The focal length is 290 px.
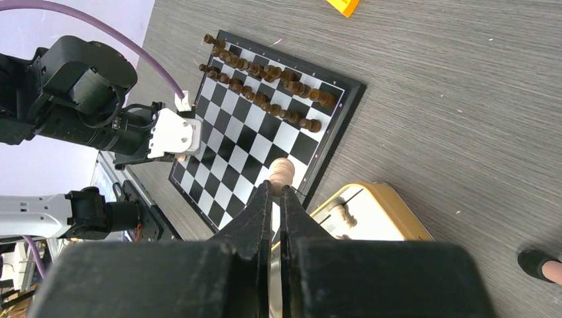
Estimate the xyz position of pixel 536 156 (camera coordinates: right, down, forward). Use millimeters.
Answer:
(199, -3, 223)

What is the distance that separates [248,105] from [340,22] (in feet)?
0.530

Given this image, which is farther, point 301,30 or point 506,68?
point 301,30

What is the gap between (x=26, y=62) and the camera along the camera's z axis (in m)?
0.288

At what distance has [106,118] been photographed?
0.324 metres

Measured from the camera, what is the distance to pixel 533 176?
22.4 centimetres

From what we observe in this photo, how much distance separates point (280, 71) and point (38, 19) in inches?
23.59

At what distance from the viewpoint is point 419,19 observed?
0.931 ft

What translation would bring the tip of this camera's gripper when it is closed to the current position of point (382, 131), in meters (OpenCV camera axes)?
(0.108, -0.047, 0.152)

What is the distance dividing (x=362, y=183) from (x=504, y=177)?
0.114 meters

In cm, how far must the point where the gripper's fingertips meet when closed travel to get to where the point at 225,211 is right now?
29.5

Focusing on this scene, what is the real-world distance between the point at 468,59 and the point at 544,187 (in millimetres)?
123

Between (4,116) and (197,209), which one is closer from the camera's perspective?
(4,116)

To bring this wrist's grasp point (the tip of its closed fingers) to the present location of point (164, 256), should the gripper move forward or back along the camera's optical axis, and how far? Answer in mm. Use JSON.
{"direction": "back", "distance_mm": 117}

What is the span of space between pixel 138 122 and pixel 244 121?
5.45 inches

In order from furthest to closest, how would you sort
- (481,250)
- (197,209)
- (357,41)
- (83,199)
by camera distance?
(83,199) → (197,209) → (357,41) → (481,250)

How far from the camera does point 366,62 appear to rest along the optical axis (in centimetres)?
31.8

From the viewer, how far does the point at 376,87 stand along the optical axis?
30.9 centimetres

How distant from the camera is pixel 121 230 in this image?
0.584m

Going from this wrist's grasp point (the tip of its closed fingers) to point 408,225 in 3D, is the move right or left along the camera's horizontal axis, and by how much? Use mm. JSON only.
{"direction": "right", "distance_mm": 111}

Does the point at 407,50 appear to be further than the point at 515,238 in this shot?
Yes

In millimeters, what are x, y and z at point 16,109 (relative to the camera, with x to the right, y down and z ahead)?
(-251, -47, 268)

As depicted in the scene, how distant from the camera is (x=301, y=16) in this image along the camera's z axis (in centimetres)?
37.9

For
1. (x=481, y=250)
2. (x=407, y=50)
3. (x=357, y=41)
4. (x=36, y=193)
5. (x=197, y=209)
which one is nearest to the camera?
(x=481, y=250)

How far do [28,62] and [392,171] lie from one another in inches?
15.25

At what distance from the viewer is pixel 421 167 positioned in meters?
0.276

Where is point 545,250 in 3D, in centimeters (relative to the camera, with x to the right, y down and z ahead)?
(20.0, 6.9, 21.7)
